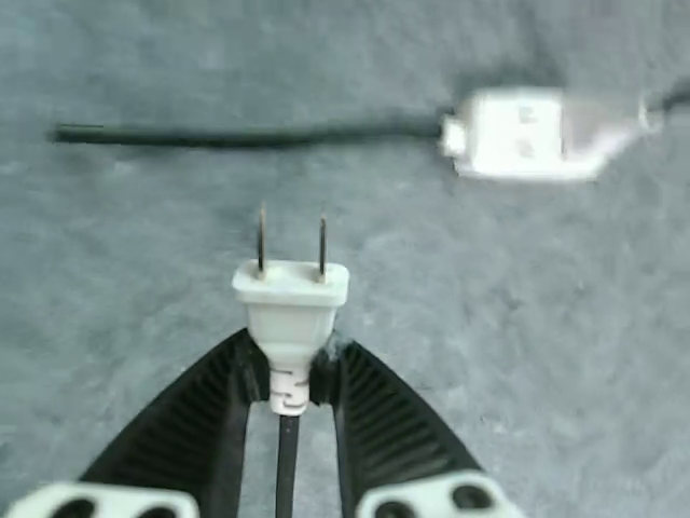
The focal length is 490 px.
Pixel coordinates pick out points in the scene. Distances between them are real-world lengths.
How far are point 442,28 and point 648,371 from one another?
17.9cm

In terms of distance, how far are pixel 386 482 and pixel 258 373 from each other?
0.04m

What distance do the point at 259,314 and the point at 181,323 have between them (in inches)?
3.53

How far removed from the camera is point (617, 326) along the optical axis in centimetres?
22.1

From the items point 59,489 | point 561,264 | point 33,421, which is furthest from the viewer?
point 561,264

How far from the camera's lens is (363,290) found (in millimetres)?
200

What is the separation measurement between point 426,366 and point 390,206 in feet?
0.22

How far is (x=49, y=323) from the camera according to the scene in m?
0.18

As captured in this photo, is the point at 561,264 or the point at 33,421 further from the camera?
the point at 561,264

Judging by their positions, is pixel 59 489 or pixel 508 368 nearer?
pixel 59 489

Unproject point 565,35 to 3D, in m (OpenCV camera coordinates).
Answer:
(0.100, -0.096, 0.215)

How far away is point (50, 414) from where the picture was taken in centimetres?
17.9

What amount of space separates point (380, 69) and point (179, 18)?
82mm

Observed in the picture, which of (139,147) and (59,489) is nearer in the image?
(59,489)

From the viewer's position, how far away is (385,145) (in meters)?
0.20

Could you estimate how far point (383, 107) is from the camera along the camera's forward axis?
203 millimetres

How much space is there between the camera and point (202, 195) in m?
0.19

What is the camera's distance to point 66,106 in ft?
0.60

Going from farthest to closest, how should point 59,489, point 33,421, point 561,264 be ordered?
point 561,264 > point 33,421 > point 59,489

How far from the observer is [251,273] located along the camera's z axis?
108 mm

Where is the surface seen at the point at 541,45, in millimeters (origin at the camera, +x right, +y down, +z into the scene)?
(89, -91, 214)

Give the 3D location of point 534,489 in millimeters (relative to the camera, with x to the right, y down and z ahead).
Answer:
(85, 102, 214)

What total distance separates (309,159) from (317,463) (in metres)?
0.12
